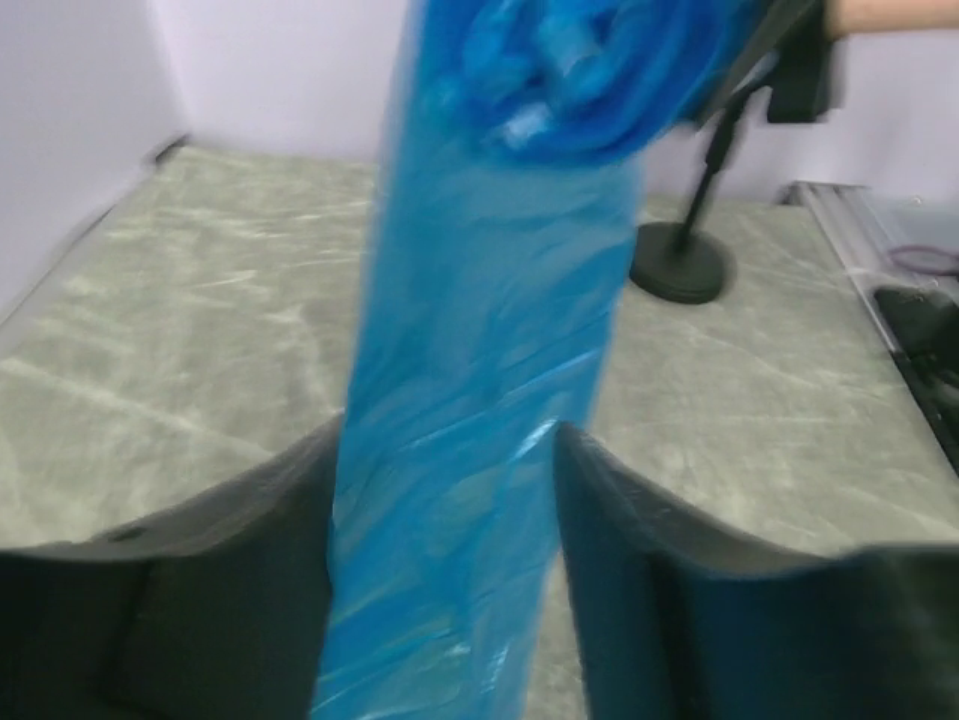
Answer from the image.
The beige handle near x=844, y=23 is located 40.0 cm from the end effector's fingertips.
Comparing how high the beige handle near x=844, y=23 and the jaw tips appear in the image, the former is higher.
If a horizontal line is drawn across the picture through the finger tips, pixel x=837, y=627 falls below it.
